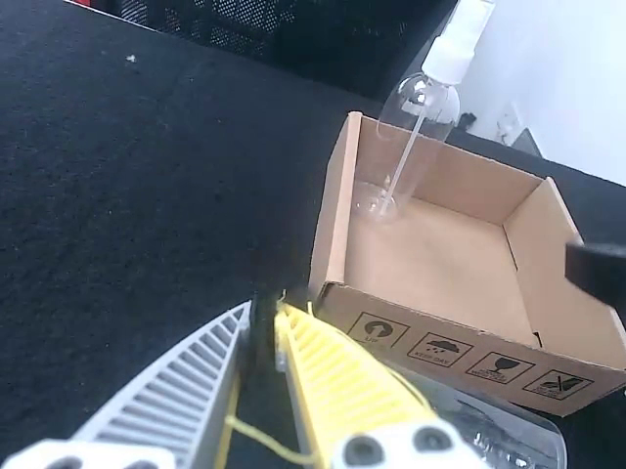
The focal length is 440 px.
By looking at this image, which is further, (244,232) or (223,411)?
(244,232)

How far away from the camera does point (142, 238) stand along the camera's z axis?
249mm

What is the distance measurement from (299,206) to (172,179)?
8.5 cm

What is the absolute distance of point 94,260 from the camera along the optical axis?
23.3 centimetres

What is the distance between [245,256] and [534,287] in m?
0.19

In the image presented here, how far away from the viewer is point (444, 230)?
12.62 inches

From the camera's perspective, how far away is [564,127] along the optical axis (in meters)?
1.15

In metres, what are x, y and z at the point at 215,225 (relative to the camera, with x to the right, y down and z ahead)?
(-0.053, -0.002, 0.270)

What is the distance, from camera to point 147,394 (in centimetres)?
9.0

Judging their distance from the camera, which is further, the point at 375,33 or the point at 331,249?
the point at 375,33

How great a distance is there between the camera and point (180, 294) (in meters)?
0.23

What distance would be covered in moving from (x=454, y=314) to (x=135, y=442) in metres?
0.23

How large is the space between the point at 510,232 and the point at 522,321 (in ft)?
0.27

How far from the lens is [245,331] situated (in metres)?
0.12

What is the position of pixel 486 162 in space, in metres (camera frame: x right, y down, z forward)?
(0.132, -0.047, 0.320)

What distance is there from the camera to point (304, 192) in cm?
31.1

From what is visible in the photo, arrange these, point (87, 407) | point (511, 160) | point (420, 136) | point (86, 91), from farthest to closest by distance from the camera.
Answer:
1. point (511, 160)
2. point (86, 91)
3. point (420, 136)
4. point (87, 407)

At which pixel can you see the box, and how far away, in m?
(337, 209), 0.227 m
